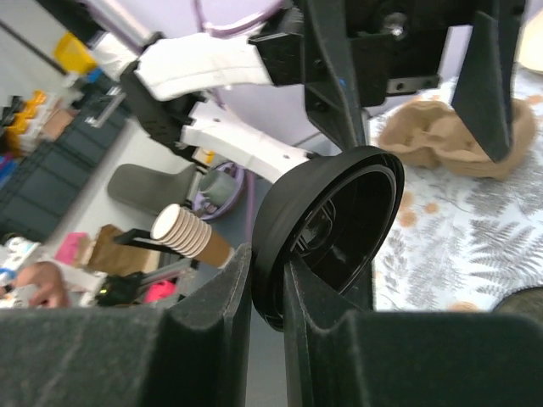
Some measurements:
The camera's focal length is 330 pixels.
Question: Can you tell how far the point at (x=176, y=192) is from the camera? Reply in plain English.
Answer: About 204cm.

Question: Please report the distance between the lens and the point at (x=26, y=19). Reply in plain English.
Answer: Roughly 207cm from the viewpoint.

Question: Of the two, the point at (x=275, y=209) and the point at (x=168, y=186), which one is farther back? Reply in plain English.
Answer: It's the point at (x=168, y=186).

